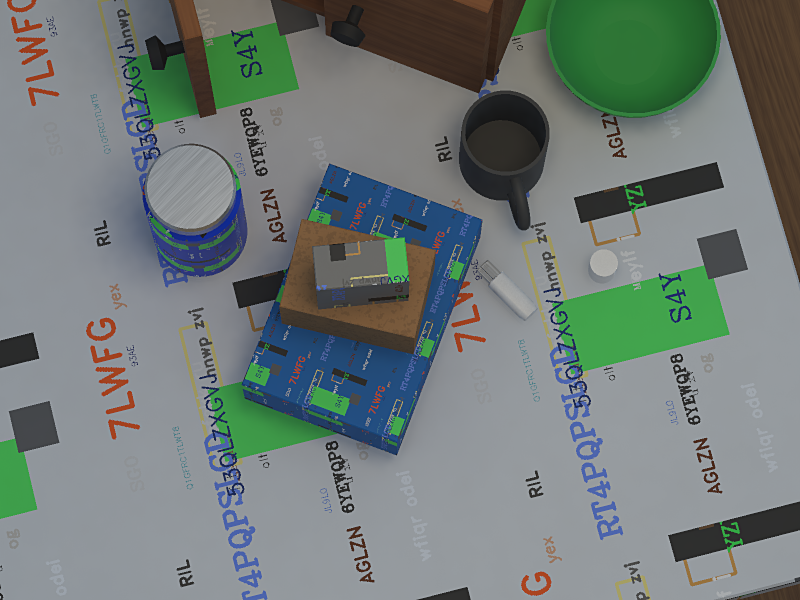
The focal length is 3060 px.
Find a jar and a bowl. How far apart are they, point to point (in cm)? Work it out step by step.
Jar: at (195, 210), depth ≈ 231.2 cm
Bowl: at (633, 52), depth ≈ 248.8 cm
Offset in the image plane ≈ 37.0 cm
Depth offset = 248.8 - 231.2 = 17.6 cm
Distance = sqrt(offset in the image plane^2 + depth offset^2) = sqrt(37.0^2 + 17.6^2) = 41.0 cm
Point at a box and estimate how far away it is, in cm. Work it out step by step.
Position in the image: (361, 273)
Opposite edges: (315, 277), (407, 268)
Size in the image = sqrt((407 - 315)^2 + (277 - 268)^2) = 92 px
Real size ≈ 6.9 cm
Distance = focal length * real size / size in the image = 3060 * 6.9 / 92 = 229.5 cm
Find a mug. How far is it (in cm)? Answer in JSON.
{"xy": [504, 149], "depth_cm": 246.9}
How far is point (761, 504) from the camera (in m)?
2.410
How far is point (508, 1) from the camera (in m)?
2.334
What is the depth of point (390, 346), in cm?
236.3
